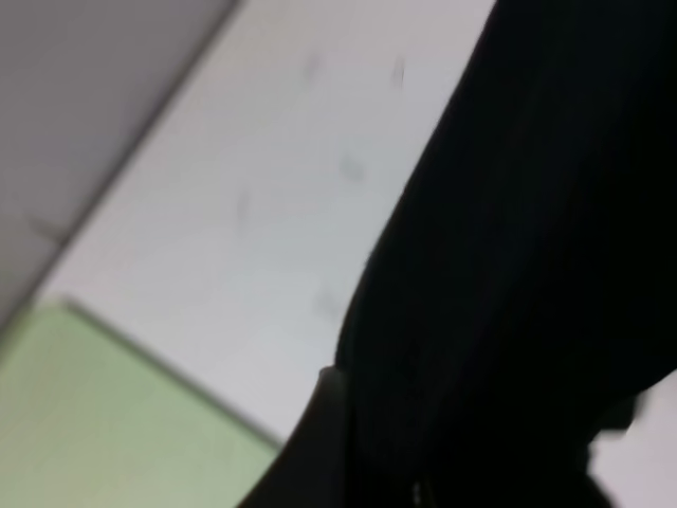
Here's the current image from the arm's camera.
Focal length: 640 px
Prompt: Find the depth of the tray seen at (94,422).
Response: About 57.4 centimetres.

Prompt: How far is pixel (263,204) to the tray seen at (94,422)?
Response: About 24.4 centimetres.

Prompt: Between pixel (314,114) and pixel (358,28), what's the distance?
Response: About 9.8 centimetres.

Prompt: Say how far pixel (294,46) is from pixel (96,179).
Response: About 23.4 centimetres.

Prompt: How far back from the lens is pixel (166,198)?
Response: About 62.5 centimetres.

